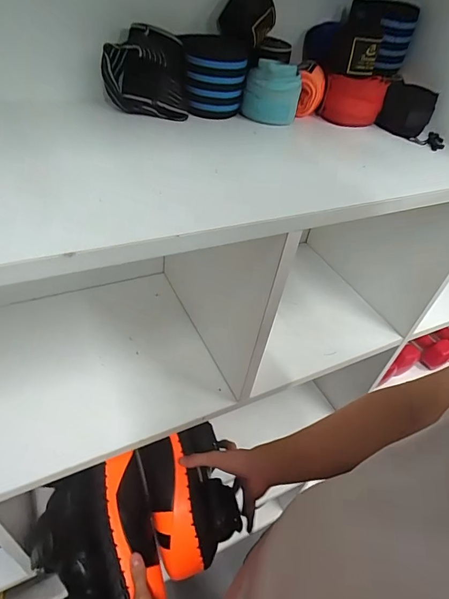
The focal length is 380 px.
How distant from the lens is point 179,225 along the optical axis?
0.545 m

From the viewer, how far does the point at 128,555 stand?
0.513m

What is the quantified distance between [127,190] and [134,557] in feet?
1.605

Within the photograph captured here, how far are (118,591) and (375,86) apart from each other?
75.7 cm

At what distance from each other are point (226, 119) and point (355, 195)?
19.9 cm

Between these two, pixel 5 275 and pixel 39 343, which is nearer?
pixel 5 275

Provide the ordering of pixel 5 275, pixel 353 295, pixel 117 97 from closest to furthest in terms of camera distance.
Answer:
pixel 5 275, pixel 117 97, pixel 353 295

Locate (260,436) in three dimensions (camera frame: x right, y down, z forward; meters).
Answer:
(0.086, 0.325, 0.908)

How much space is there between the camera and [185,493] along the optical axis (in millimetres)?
573

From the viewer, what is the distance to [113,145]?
0.459 meters

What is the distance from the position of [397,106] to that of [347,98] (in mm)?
73

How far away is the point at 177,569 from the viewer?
0.567m

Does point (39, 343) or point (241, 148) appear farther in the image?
point (39, 343)

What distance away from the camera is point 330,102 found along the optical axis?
1.729 ft

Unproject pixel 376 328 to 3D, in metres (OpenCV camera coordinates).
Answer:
(0.280, 0.054, 0.701)

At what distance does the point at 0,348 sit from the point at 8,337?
0.058 feet

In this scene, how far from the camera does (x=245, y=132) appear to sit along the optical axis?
0.506 metres

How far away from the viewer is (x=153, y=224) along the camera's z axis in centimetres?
54.1

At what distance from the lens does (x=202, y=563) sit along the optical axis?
57.0cm

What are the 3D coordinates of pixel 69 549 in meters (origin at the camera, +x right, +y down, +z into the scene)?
(-0.212, 0.343, 0.524)

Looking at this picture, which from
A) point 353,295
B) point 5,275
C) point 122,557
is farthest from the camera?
point 353,295

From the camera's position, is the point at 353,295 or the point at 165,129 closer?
the point at 165,129
